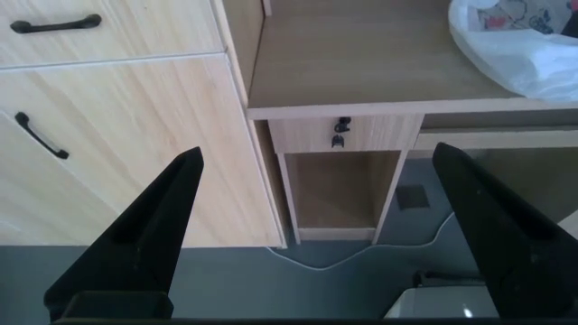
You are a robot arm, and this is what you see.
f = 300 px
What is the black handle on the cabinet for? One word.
Opening
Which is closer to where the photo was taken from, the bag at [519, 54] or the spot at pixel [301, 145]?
the bag at [519, 54]
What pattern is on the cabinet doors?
Light wood grain
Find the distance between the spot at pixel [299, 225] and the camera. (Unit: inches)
38.8 inches
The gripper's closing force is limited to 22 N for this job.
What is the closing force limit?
22 N
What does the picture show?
A gripper's two dark jaws are in front of light wooden furniture with a cabinet, a desk surface and an open cubby, above a grey floor.
